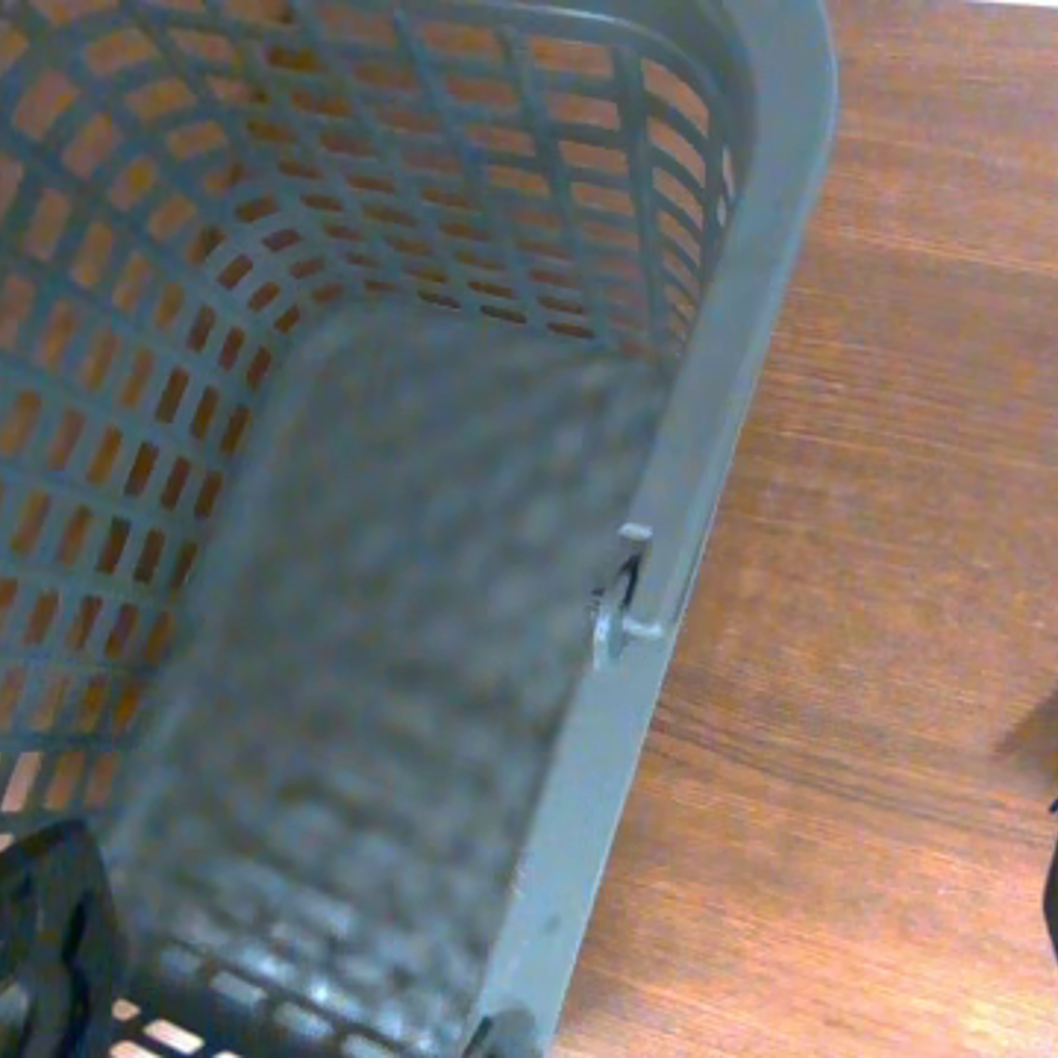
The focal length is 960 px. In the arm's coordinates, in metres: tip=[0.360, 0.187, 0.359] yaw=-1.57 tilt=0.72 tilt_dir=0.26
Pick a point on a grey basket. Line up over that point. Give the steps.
Grey basket: pixel (759, 268)
Where the gripper would land: (746, 782)
Gap right in the image ≈ 0.018 m
Gap up in the image ≈ 0.112 m
Image right, in the arm's axes = (cos(yaw), sin(yaw)) = (cos(-1.57), sin(-1.57)) = (0.001, -1.000)
Image up, in the arm's axes = (-sin(yaw), cos(yaw)) = (1.000, 0.001)
Move = gap right × image right + gap up × image up = 0.018 × (0.001, -1.000) + 0.112 × (1.000, 0.001) = (0.112, -0.018) m
New position = tip + move = (0.360, 0.187) + (0.112, -0.018) = (0.472, 0.169) m
Distance to move = √(0.112² + (-0.018)²) = 0.113 m
Lined up before the move (within 0.02 m)? 0.113 ≥ 0.02, so no
